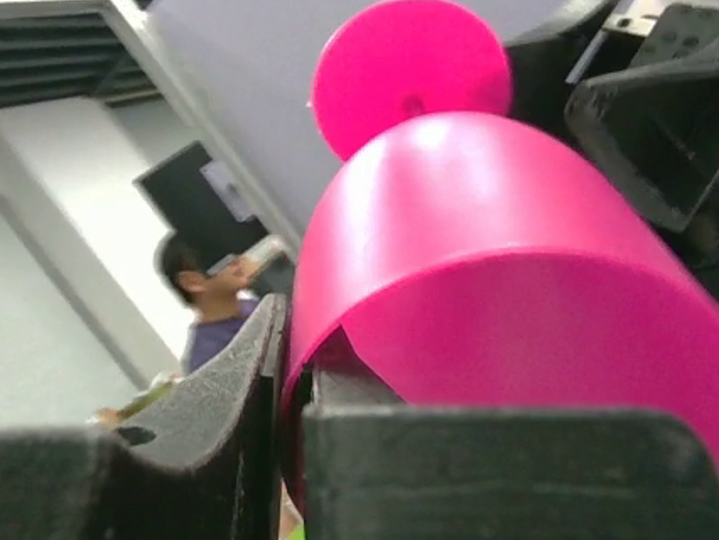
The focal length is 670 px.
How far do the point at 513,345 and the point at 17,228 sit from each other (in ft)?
11.769

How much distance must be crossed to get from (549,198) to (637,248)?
0.015 meters

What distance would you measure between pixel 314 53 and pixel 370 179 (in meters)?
0.705

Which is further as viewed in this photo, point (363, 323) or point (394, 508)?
point (363, 323)

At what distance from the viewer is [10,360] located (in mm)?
2962

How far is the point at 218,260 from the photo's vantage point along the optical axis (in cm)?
112.7

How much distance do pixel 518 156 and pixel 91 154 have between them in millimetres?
3683

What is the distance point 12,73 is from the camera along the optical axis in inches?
122.97

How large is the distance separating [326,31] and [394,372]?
69.3 cm

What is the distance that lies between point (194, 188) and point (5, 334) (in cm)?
240.0

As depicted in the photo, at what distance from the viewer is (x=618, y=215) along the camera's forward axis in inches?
4.50

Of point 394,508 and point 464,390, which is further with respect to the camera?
point 464,390

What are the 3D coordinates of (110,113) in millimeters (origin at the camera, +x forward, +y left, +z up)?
(3681, 1426, 893)

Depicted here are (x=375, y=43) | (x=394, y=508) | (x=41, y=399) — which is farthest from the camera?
(x=41, y=399)

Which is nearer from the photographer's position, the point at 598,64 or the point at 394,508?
the point at 394,508

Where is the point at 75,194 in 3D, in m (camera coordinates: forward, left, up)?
(3.258, 1.436, 0.378)

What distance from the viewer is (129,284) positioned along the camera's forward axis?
10.704 ft

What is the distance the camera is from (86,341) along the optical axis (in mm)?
3291

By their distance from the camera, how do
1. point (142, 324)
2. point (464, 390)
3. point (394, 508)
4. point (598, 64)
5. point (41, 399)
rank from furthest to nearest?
point (142, 324) → point (41, 399) → point (598, 64) → point (464, 390) → point (394, 508)

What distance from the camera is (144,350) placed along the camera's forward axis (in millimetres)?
3331

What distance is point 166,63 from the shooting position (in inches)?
32.89

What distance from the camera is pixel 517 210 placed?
103 millimetres

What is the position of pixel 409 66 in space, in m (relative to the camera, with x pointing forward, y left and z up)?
(0.237, -0.018, 0.074)
